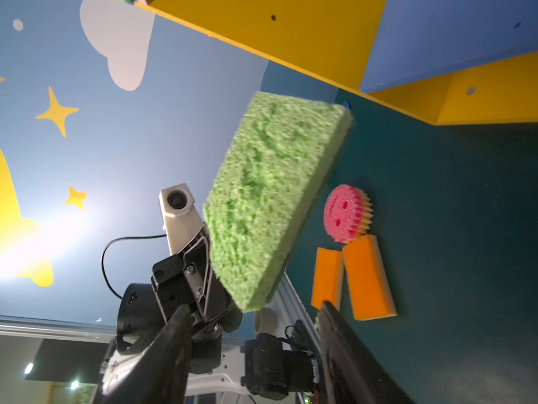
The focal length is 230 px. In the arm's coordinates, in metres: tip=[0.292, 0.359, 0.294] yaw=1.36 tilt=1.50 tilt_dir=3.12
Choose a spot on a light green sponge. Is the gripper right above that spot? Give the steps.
Light green sponge: at (271, 195)
Going straight down, the gripper lands: right of the picture
Offset right in the picture ≈ 0.021 m, after correcting for the viewing angle (in raw pixels, the point is left of the landing spot)
Offset up in the picture ≈ 0.050 m
Picture right, in the arm's axes = (cos(yaw), sin(yaw)) = (cos(1.36), sin(1.36)) = (0.209, 0.978)
Picture up, in the arm's axes = (-sin(yaw), cos(yaw)) = (-0.978, 0.209)
Move = offset right * picture right + offset up * picture up = 0.021 * (0.209, 0.978) + 0.050 * (-0.978, 0.209) = (-0.045, 0.031) m
Target = tip + move = (0.292, 0.359) + (-0.045, 0.031) = (0.247, 0.390) m
Length of the move = sqrt((-0.045)^2 + 0.031^2) = 0.055 m
Lined up (within 0.02 m)? 0.055 >= 0.02, so no
